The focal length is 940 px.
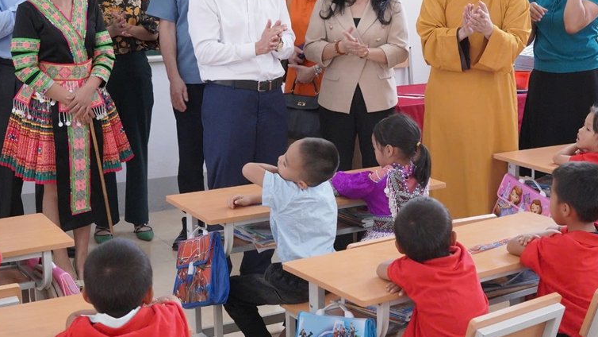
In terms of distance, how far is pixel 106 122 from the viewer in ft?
14.7

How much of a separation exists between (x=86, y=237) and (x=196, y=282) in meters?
1.31

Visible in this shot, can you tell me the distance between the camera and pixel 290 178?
11.1 ft

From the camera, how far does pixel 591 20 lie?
479 centimetres

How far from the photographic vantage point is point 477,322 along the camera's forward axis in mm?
2355

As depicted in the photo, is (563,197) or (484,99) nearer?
(563,197)

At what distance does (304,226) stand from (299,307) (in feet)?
0.94

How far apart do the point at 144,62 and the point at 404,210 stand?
3.03 meters

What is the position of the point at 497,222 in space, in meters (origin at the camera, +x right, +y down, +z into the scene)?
(0.74, 0.20, 3.46)

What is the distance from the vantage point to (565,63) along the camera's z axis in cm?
498

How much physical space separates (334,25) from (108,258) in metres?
2.61

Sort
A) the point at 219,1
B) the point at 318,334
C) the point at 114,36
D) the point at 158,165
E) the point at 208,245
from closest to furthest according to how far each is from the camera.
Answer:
the point at 318,334
the point at 208,245
the point at 219,1
the point at 114,36
the point at 158,165

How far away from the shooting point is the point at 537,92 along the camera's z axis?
16.8 feet

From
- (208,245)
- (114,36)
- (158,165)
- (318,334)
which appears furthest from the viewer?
(158,165)

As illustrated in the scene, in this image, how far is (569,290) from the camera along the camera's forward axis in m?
2.86

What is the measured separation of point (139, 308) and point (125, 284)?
84 mm

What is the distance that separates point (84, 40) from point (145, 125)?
1.20 m

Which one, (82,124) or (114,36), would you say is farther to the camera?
(114,36)

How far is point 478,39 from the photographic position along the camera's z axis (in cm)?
461

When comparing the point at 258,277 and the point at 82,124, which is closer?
the point at 258,277

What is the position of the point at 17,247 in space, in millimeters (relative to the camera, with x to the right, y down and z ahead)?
(-950, 267, 3229)

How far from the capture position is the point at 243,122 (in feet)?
14.5

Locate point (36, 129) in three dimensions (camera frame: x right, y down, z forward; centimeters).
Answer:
(-118, -18, 430)
